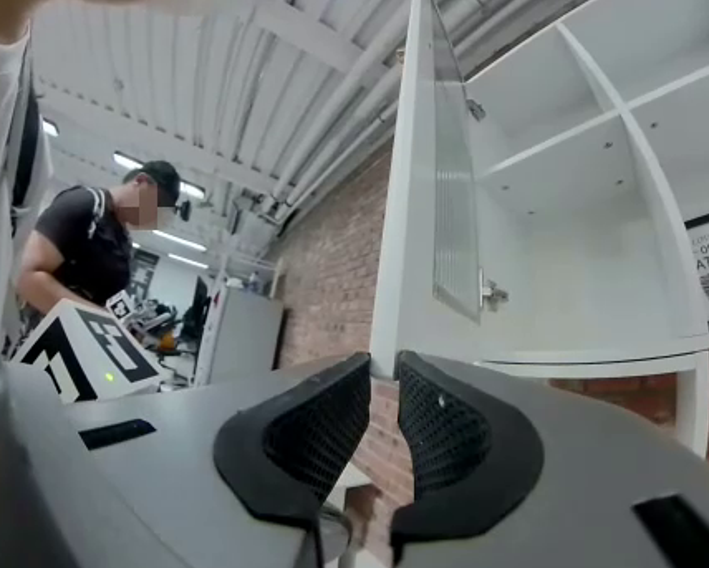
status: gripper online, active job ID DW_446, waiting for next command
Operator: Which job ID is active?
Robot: The active job ID is DW_446.
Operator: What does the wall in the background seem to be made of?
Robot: It looks like it's made of brick.
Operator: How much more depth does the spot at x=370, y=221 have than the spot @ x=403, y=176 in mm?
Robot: by 1256 millimetres
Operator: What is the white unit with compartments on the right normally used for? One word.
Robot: Storage
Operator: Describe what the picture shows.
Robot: A gripper with two black fingers is at the edge of an open white cabinet door with a clear panel, with a person in a black cap and dark shirt on the left of a workshop-like room.
